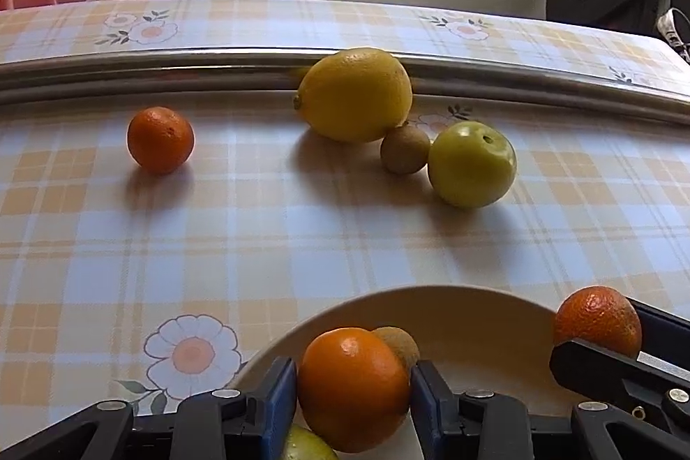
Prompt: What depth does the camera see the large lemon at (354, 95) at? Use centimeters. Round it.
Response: 27 centimeters

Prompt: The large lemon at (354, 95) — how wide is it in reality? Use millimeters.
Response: 60 millimeters

